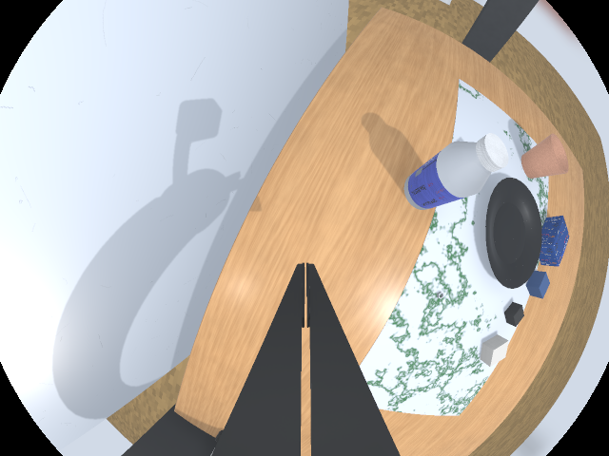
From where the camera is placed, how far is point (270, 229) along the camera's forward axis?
27.9 centimetres

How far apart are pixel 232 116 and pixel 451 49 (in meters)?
0.522

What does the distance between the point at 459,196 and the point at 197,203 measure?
35.8cm

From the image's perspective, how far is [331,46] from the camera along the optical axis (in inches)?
16.56

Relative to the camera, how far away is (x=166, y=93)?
0.488 feet

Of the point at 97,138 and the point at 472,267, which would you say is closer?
the point at 97,138

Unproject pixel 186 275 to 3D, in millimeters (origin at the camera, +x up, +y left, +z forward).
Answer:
(-95, 236, 362)

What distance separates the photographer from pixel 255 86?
281mm

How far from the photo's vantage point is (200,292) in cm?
45.0

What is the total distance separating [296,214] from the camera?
277 mm

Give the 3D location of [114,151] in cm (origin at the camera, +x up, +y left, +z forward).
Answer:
(7.3, 18.0, 12.8)

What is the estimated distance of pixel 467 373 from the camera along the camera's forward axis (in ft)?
0.756

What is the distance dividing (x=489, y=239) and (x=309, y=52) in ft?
1.698

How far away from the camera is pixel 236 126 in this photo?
301 millimetres

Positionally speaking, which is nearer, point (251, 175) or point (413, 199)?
point (413, 199)

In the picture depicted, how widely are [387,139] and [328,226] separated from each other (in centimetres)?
15.9
